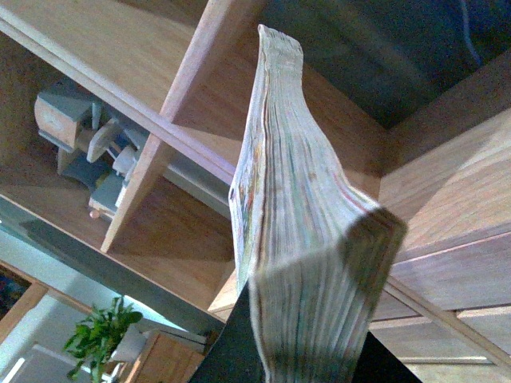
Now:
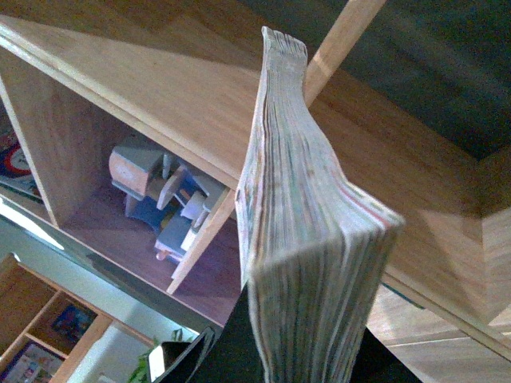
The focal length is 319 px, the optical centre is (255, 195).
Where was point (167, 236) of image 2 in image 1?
[102, 195]
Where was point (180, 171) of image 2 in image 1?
[111, 124]
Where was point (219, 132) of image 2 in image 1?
[139, 76]
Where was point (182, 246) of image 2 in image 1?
[116, 204]
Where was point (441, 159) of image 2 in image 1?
[354, 125]
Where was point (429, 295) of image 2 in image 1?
hidden
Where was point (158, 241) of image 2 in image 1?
[92, 199]
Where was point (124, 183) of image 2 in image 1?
[53, 133]
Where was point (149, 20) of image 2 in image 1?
out of view
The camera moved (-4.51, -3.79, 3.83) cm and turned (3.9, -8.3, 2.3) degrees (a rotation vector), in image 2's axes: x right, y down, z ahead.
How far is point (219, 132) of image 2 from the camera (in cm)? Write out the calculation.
Same point in image 1: (139, 76)
Lens distortion: small
Corrected for the turn = (139, 76) rotated by (-3.9, 8.3, -2.3) degrees = (187, 108)
Disparity in x = 187 - 219 = -32 px
Pixels from centre = 187 - 255 = -68 px
Depth = (focal length * move right - pixels from centre * move ahead) / disparity = (319 * (-4.51) - (-68) * 3.83) / (-32) = (-1438.69 - (-260.44)) / (-32) = -1178.25 / (-32) = 36.8 cm
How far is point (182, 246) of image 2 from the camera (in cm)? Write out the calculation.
Same point in image 1: (116, 204)
Lens distortion: small
Corrected for the turn = (116, 204) rotated by (-3.9, 8.3, -2.3) degrees = (168, 229)
Disparity in y = 229 - 246 = -17 px
Pixels from centre = 229 - 195 = 34 px
Depth = (focal length * move down - pixels from centre * move ahead) / disparity = (319 * (-3.79) - 34 * 3.83) / (-17) = (-1209.01 - 130.22) / (-17) = -1339.23 / (-17) = 78.8 cm
